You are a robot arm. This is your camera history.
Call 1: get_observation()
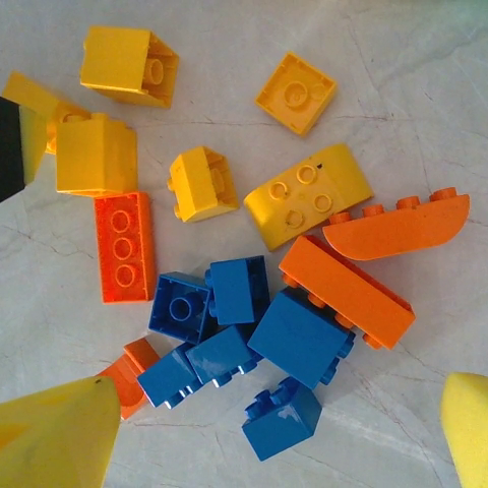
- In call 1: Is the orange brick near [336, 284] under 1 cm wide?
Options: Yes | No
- No
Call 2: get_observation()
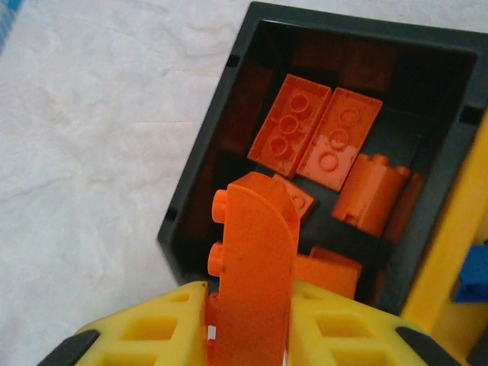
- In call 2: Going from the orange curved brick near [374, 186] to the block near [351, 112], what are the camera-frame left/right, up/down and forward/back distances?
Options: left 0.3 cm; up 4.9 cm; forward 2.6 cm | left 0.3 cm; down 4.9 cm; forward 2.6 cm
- left 0.3 cm; up 4.9 cm; forward 2.6 cm
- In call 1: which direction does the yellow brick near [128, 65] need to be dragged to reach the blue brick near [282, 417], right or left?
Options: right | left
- right
